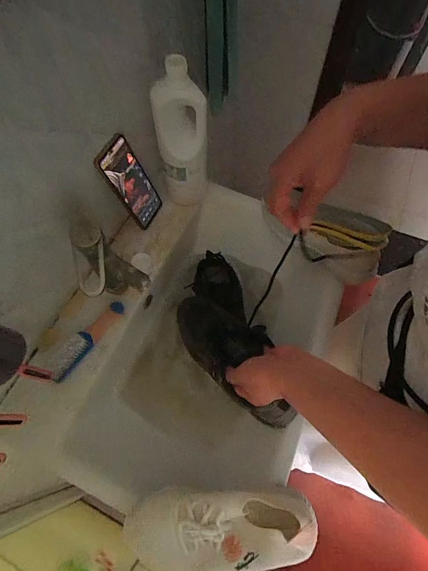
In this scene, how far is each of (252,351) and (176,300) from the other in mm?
250

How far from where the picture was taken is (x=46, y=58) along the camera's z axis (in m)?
0.364

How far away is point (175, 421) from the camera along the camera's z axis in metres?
0.556

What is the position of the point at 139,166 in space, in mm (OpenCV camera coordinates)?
(-141, -226, 557)

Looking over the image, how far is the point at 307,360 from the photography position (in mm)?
341

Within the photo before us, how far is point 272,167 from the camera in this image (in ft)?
1.059

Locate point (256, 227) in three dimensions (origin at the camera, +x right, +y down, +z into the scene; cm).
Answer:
(9.7, -13.3, 67.2)

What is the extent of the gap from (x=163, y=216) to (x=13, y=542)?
767 millimetres

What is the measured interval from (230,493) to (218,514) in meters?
0.028

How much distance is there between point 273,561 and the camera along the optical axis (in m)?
0.363

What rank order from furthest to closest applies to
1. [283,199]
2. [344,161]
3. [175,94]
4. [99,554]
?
[99,554]
[175,94]
[283,199]
[344,161]

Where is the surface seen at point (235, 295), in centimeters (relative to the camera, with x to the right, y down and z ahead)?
(4.2, 1.9, 56.8)

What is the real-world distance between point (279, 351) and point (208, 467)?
272 millimetres

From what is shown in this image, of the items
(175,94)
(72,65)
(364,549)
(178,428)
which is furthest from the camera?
(364,549)

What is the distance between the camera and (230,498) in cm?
38.2

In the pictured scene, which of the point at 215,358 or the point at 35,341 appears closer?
the point at 215,358

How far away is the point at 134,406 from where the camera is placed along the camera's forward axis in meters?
0.566

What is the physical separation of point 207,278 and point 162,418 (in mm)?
280

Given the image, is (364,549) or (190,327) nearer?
(190,327)

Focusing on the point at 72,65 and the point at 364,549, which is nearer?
the point at 72,65

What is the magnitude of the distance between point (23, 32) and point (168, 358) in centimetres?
53.4

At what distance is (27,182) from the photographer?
38.4 cm

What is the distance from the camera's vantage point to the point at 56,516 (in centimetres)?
72.4
